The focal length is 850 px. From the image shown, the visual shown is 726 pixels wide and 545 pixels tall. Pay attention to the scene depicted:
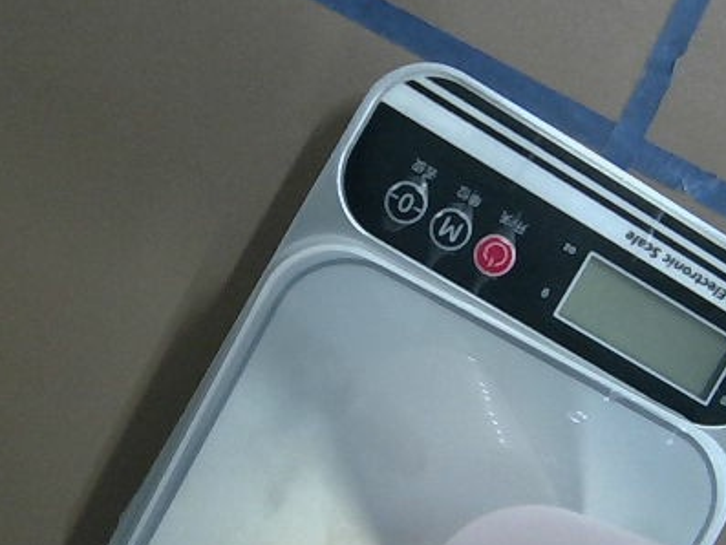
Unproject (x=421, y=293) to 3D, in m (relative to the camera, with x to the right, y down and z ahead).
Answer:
(0.015, 0.006, 0.224)

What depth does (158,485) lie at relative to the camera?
222mm

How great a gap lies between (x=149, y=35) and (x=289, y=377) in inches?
4.16

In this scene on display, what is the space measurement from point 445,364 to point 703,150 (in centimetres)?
10.8

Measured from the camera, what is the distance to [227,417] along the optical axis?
0.22 metres

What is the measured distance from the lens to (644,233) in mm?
243

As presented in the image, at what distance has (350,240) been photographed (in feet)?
0.77

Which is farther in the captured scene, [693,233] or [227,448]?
[693,233]

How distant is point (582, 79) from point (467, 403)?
104 mm

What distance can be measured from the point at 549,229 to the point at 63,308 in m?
0.14

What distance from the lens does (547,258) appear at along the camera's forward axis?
24.0cm

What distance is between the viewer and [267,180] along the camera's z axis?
24.9 centimetres

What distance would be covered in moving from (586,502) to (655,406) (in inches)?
1.28

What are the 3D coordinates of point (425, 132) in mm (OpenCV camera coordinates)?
(17, -39, 235)

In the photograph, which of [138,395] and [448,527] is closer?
[448,527]

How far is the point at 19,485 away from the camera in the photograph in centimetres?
25.0

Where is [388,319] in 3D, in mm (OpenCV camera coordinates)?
(7, 12, 224)

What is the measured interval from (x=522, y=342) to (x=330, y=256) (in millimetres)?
56

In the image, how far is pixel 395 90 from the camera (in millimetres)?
234

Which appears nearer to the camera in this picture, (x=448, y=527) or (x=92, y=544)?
(x=448, y=527)

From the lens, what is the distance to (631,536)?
8.87 inches
